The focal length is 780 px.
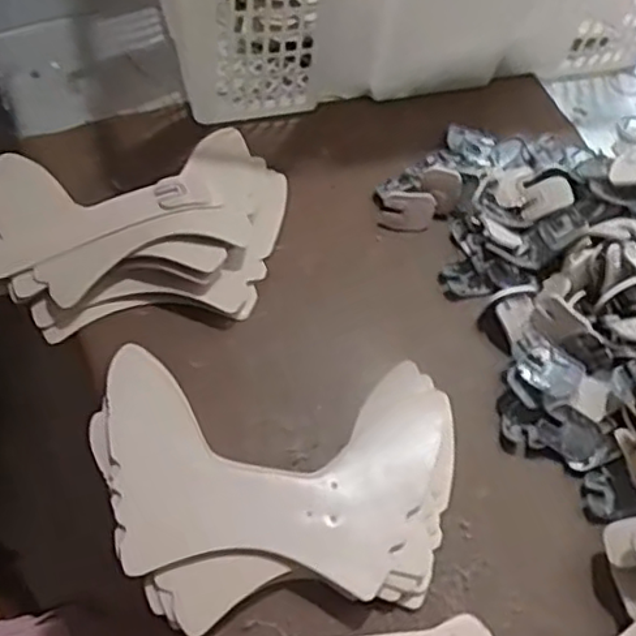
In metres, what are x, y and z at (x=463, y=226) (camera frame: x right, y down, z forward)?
(0.113, -0.072, 0.615)

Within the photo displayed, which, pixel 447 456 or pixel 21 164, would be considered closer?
pixel 447 456

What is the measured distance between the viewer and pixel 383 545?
0.462 metres

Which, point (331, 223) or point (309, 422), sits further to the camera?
point (331, 223)

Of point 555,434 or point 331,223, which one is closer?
point 555,434

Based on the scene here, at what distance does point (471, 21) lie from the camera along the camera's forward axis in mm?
638

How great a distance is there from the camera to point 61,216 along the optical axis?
0.572 metres

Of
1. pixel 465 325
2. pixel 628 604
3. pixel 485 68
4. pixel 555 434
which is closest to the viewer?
pixel 628 604

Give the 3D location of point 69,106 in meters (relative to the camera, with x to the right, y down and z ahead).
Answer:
(-0.221, -0.188, 0.689)

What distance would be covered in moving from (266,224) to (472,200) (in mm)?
161

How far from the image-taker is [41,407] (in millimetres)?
1208

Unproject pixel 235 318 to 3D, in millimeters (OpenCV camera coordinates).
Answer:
(-60, 0, 560)

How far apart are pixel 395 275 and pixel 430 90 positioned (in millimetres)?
200

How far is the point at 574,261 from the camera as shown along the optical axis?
0.567 metres

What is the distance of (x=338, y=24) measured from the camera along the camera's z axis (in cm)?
61.4

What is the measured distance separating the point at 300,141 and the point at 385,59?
97 millimetres

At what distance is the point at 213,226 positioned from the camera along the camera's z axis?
22.17 inches

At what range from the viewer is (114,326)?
555mm

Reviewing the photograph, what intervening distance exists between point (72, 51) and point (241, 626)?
0.520 metres

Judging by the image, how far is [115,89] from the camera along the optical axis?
27.05 inches

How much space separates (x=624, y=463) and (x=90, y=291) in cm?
37.6

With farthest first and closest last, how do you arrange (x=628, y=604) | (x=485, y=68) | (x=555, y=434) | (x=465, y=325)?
(x=485, y=68)
(x=465, y=325)
(x=555, y=434)
(x=628, y=604)

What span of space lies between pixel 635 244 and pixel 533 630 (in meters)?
0.269
